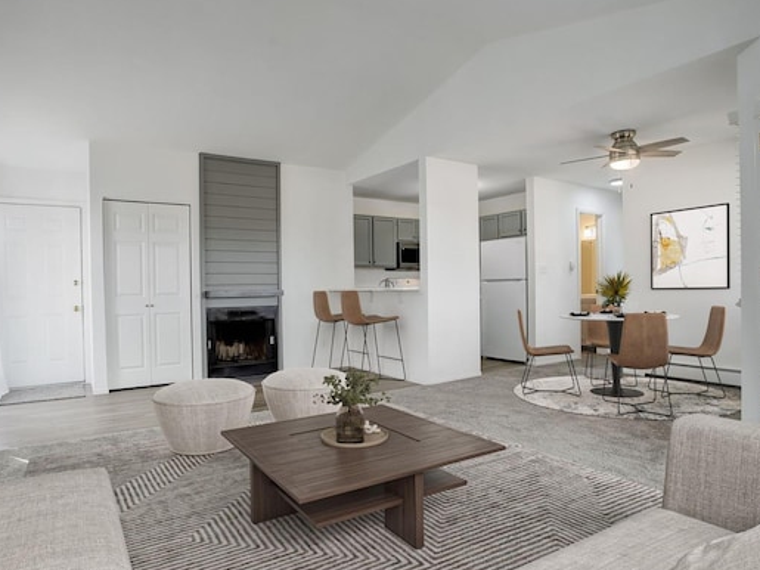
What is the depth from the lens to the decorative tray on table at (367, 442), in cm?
224.0
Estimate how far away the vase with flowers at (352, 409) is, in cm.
220.7
